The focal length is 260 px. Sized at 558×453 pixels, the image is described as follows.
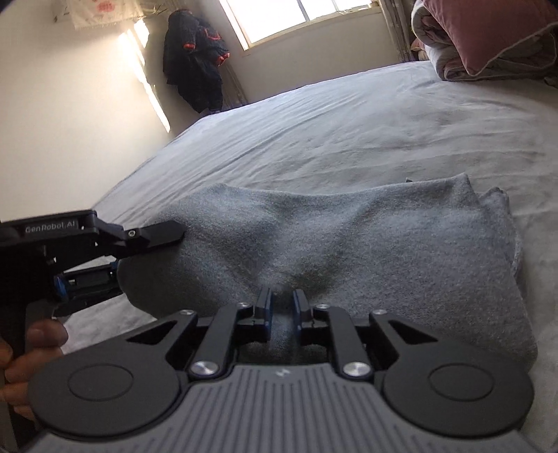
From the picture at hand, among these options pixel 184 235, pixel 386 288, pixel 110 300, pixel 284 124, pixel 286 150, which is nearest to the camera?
pixel 386 288

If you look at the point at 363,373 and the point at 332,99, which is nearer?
the point at 363,373

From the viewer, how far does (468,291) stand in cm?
12.2

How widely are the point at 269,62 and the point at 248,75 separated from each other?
263 mm

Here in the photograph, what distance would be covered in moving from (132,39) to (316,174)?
2.556 meters

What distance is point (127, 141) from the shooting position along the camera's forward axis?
1.699 m

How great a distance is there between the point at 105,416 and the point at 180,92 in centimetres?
254.8

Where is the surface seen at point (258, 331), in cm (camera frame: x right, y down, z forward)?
(-0.9, 3.7, 9.0)

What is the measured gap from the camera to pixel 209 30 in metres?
1.844

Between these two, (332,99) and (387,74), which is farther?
(387,74)

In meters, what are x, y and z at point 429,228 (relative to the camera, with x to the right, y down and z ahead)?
(0.110, -0.002, 0.171)

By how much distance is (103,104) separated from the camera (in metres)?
1.474

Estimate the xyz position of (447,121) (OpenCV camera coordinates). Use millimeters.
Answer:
(272, -180, 335)

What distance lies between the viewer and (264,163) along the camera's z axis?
46.8cm

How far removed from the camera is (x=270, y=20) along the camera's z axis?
1.887 m

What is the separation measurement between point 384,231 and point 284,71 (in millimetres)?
2474

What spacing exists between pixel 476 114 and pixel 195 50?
234.4 centimetres

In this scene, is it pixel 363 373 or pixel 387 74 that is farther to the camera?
pixel 387 74

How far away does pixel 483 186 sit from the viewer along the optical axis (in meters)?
0.199

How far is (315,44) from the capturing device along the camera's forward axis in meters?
1.864

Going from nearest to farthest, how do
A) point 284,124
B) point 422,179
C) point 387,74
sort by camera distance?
1. point 422,179
2. point 284,124
3. point 387,74

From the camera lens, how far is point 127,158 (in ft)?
5.585

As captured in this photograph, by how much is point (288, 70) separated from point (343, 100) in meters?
1.822
